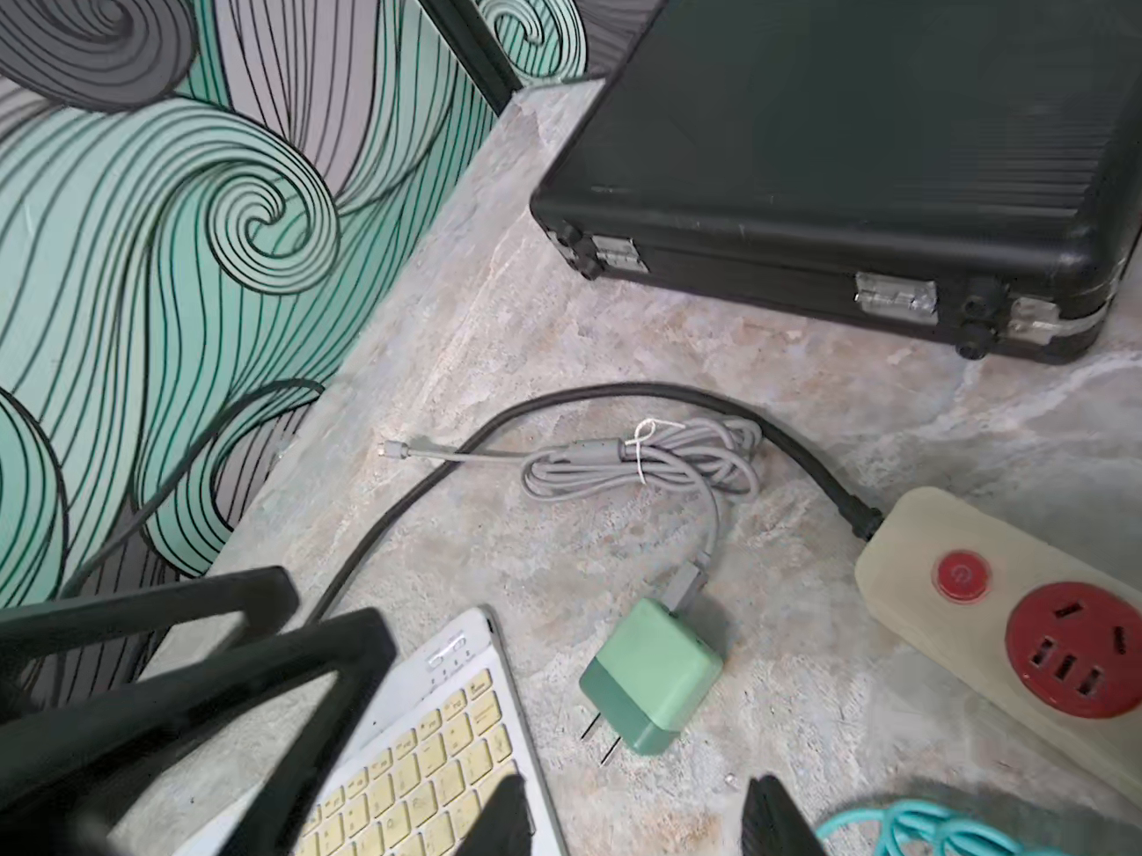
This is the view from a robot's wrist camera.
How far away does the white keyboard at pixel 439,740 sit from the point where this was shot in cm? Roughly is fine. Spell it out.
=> Thirty centimetres.
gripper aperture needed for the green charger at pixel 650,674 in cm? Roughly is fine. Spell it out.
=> Four centimetres.
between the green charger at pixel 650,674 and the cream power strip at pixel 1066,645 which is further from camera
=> The green charger.
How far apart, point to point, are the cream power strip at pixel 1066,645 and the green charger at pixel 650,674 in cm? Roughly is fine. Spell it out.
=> Fourteen centimetres.
